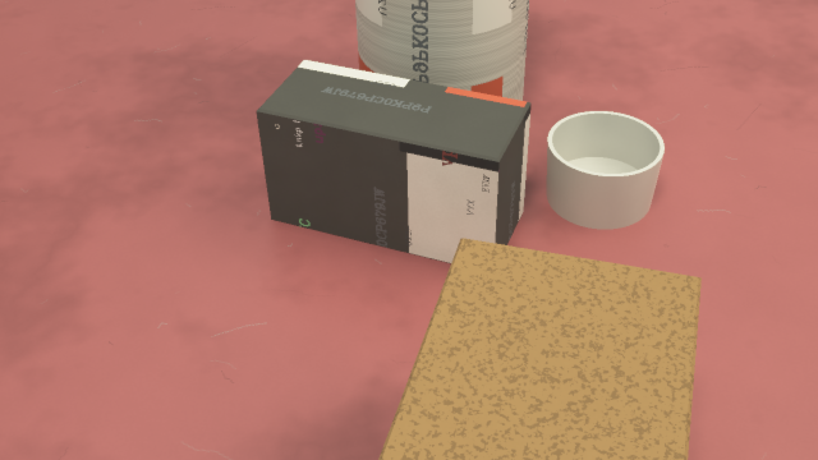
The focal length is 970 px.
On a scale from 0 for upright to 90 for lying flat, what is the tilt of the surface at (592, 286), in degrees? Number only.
90

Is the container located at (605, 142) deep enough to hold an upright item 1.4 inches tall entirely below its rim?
no

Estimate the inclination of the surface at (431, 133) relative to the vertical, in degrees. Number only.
90

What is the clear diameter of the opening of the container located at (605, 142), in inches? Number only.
1.5

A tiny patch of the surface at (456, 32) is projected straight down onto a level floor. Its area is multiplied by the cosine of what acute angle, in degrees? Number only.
90

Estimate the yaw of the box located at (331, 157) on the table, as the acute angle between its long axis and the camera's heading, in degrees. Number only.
68

